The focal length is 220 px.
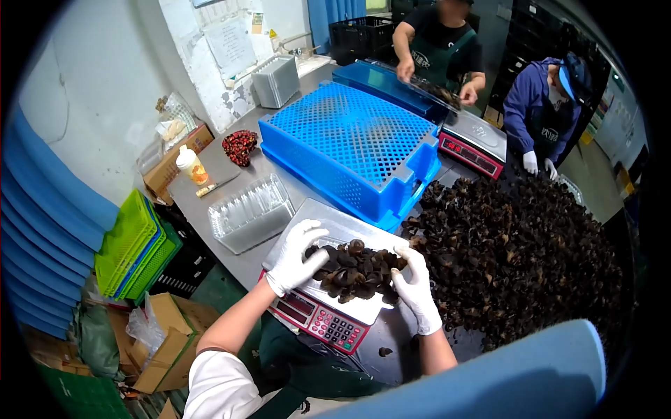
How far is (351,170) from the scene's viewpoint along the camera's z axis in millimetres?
537

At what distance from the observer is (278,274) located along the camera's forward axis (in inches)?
14.35

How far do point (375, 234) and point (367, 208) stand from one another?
0.321 feet

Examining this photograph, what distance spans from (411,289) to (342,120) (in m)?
0.528

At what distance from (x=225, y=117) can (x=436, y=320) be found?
114.4 cm

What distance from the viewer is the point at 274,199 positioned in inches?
22.95

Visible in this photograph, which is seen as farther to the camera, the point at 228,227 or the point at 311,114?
the point at 311,114

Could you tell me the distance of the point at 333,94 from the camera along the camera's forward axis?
0.723m

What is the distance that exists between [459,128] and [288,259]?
77.8 cm

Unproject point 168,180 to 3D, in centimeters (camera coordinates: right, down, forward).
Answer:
(-81.8, -16.8, 87.7)

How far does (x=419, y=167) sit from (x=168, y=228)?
1460 mm

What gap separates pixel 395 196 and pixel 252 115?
0.870m

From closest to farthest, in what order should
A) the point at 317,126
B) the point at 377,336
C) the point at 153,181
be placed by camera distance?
the point at 377,336 < the point at 317,126 < the point at 153,181

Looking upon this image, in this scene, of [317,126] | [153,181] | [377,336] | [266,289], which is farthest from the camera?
[153,181]

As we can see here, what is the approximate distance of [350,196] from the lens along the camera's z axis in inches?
23.59

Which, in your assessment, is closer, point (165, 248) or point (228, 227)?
point (228, 227)

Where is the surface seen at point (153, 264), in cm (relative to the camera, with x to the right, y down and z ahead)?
(-103.6, 31.1, 94.1)

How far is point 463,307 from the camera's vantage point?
0.454 m

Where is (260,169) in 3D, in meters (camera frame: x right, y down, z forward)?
(-0.259, -0.166, 0.796)

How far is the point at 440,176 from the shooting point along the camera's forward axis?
706 mm

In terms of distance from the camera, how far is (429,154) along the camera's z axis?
577 mm

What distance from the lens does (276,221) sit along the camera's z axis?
0.587 metres

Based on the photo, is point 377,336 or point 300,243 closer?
point 300,243
